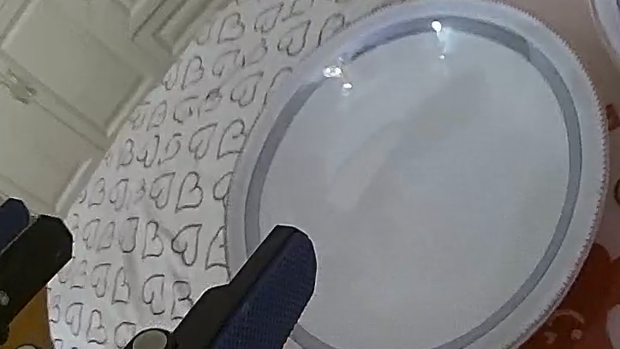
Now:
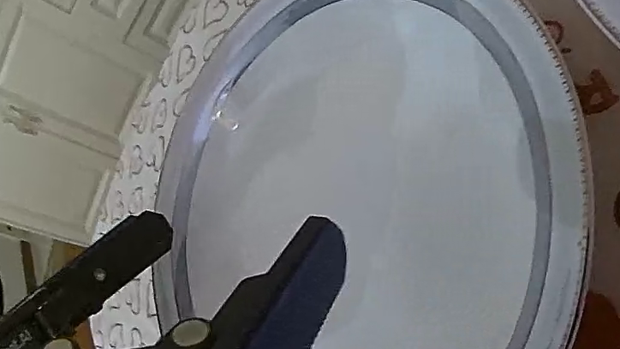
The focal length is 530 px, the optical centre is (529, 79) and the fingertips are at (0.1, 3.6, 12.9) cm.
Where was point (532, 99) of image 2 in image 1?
[574, 116]
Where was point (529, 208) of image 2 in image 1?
[561, 187]
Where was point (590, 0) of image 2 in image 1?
[617, 53]
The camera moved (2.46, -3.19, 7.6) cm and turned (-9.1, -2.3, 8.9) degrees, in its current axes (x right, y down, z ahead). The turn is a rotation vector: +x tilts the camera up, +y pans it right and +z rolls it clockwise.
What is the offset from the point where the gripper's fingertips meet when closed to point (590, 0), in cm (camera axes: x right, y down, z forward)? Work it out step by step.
Match in image 1: (617, 53)
Lens distortion: small
Without the rotation = (617, 53) rotated by (9.1, 2.3, -8.9) degrees = (629, -49)
Parallax in y = -49 - 0 = -49 px
Pixels from centre = -49 - 79 = -128 px
Depth = (focal length * move down - pixels from centre * move ahead) / parallax = (530 * (-3.19) - (-128) * 7.6) / (-49) = (-1690.7 - (-972.8)) / (-49) = -717.9 / (-49) = 14.7 cm
Right of the camera = (x - centre x) * depth / focal length = (590 - 529) * 14.7 / 530 = 1.7 cm
Down from the camera = (y - centre y) * depth / focal length = (0 - 79) * 14.7 / 530 = -2.2 cm
From the fingertips = (right, down, depth) - fingertips = (1.7, -2.2, 14.7) - (0.1, 3.6, 12.9) = (1.6, -5.8, 1.8) cm
Would the fingertips close on that exact spot? no
